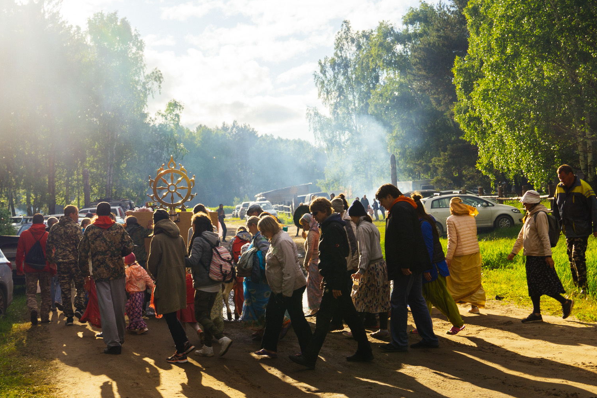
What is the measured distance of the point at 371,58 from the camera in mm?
53640

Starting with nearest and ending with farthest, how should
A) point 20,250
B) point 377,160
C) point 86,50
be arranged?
point 20,250 → point 86,50 → point 377,160

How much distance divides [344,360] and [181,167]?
10.1 meters

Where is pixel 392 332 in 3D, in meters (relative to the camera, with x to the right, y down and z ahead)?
(1.15, 1.65, 8.15)

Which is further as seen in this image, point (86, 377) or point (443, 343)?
point (443, 343)

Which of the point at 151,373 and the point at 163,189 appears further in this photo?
the point at 163,189

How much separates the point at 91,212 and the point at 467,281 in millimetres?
18969

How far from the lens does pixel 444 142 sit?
45.5 m

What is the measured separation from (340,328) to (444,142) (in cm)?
3730

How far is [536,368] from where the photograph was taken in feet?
23.3

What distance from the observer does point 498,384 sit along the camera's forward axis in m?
6.45

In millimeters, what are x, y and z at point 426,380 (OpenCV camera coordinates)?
(1282, 1840, 6659)

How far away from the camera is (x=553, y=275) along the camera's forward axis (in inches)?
373

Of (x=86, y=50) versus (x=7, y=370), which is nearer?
(x=7, y=370)

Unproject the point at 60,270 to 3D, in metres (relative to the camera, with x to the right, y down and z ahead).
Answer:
(-3.76, 1.12, 10.05)

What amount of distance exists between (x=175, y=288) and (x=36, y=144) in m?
29.6

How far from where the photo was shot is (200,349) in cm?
854

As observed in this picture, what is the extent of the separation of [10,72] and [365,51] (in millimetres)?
31734

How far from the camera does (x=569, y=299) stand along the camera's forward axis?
9.51 metres

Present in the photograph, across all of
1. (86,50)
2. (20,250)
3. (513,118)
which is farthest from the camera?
(86,50)

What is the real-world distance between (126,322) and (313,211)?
4303mm

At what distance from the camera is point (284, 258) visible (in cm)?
765

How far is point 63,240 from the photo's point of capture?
32.9 ft
